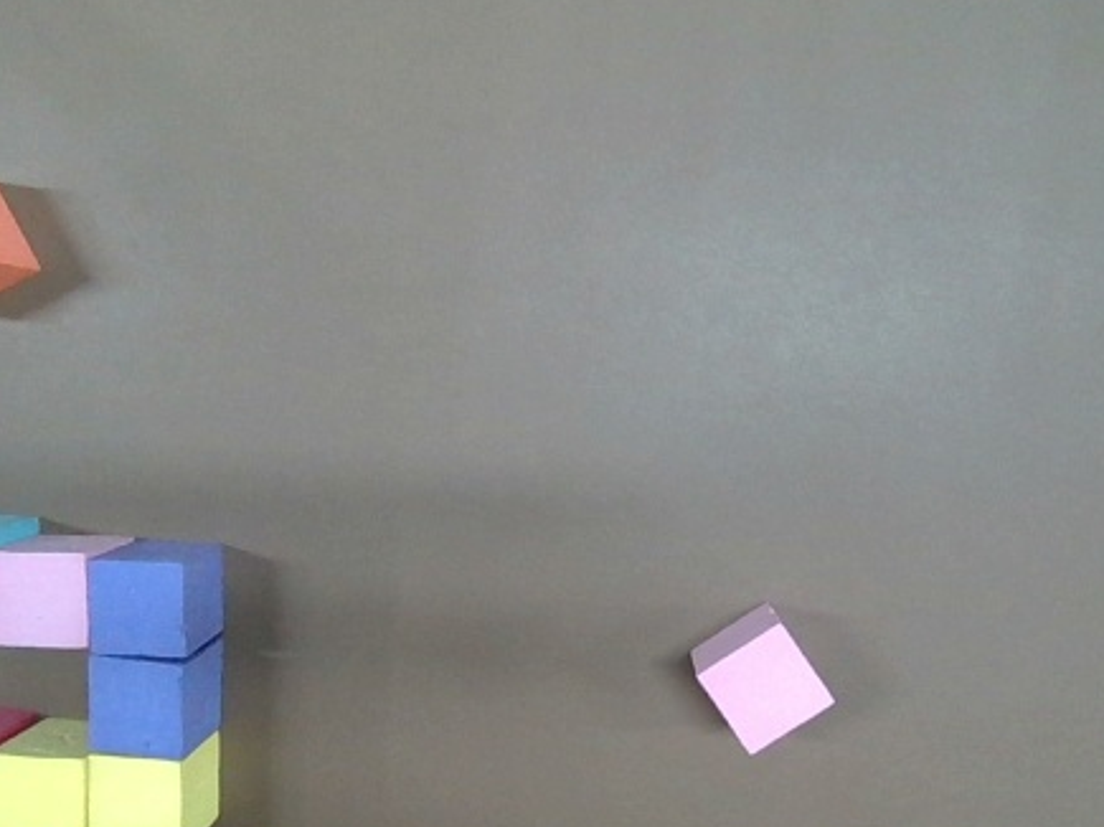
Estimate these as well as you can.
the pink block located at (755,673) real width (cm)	5.8
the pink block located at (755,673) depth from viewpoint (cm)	57.8
